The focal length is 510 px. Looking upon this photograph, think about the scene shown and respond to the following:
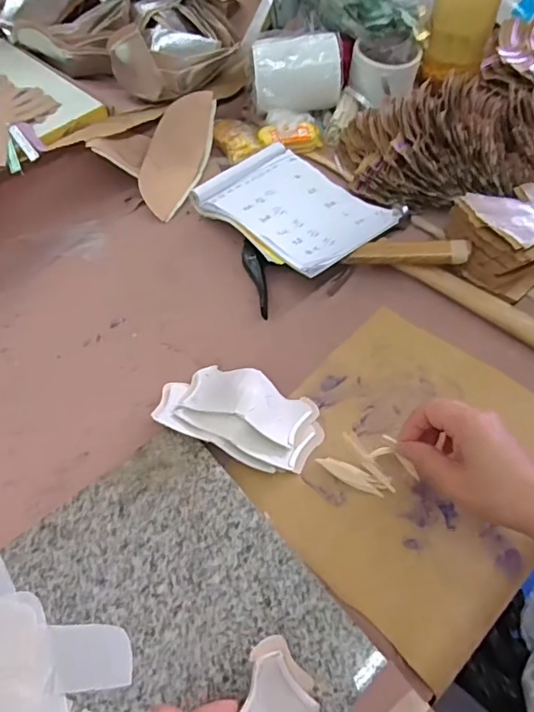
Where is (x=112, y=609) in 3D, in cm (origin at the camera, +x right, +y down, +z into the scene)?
(-11.2, 18.3, 37.1)

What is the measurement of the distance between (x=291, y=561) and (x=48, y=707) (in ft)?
0.611

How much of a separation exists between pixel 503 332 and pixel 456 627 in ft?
0.923

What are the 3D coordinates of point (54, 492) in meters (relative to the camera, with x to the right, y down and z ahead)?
(-0.185, 0.119, 0.447)

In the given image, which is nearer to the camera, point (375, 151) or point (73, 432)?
point (73, 432)

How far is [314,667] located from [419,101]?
612mm

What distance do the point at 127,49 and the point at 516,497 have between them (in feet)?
2.076

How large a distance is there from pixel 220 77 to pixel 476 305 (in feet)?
1.574

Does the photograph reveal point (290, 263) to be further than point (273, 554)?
Yes

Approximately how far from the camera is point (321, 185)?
0.610 meters

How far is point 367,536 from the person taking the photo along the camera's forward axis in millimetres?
415

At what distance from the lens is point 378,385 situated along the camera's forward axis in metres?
0.494

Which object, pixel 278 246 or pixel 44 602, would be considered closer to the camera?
pixel 44 602

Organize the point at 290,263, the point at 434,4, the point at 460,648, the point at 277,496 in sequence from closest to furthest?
the point at 460,648
the point at 277,496
the point at 290,263
the point at 434,4

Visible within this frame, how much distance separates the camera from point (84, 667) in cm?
35.1

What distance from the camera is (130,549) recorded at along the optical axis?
0.395 m

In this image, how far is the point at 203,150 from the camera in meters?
0.650

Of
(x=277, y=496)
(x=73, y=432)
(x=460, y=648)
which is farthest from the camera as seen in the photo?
(x=73, y=432)

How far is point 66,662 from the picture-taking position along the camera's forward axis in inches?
13.90

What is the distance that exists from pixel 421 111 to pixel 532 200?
184mm

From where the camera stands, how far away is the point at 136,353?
20.71 inches

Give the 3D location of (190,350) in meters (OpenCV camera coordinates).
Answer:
(-0.077, -0.005, 0.521)

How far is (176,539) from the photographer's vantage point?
398 millimetres
